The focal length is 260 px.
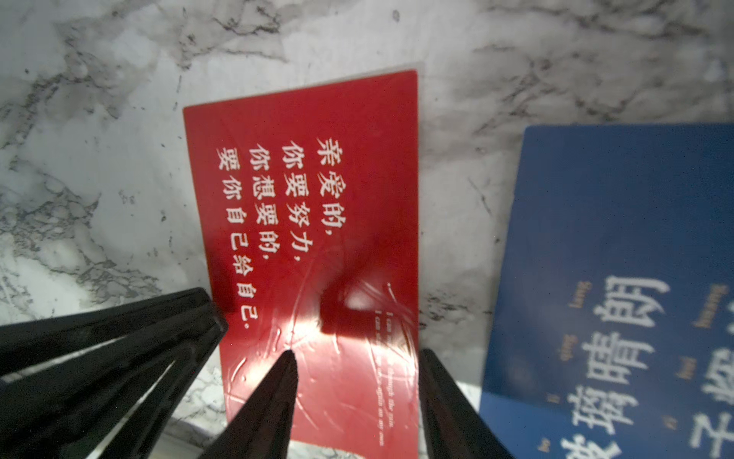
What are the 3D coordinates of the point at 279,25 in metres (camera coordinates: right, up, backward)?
(-0.027, 0.063, -0.087)

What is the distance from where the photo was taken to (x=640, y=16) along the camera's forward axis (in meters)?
0.062

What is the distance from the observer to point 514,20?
0.226 ft

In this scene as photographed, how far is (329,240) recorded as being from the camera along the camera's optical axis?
97mm

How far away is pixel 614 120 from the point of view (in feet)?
0.219

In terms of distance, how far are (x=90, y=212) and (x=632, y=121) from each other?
22.4cm

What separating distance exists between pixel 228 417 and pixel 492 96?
178 millimetres

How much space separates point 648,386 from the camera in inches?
2.97

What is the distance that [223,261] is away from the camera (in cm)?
11.4

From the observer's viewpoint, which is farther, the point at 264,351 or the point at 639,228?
the point at 264,351

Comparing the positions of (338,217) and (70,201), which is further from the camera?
(70,201)

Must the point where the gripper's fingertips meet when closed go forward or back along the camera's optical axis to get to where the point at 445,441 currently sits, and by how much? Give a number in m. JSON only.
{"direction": "back", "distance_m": 0.029}

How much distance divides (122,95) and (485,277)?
16.5 cm

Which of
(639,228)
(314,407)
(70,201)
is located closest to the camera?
(639,228)

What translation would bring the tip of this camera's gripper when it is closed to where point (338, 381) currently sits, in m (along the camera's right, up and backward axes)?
(-0.008, -0.012, -0.014)

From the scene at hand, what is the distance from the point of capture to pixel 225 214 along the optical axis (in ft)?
0.357

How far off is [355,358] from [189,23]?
0.138 metres

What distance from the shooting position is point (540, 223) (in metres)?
0.076

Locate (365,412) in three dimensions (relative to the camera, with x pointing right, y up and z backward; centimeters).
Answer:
(0.4, -7.4, -10.8)

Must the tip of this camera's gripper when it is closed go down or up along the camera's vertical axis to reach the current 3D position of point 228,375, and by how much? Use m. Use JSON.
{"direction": "down", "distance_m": 0.020}

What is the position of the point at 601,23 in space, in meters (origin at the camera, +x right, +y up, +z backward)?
(0.061, 0.046, -0.064)

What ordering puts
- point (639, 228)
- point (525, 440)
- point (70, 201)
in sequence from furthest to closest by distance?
point (70, 201)
point (525, 440)
point (639, 228)

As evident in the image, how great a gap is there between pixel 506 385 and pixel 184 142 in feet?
0.498

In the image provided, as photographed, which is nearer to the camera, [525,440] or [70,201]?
[525,440]

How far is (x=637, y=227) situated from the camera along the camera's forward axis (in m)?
0.069

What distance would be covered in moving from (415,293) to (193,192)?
101mm

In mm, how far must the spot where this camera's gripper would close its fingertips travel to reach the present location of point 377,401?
22
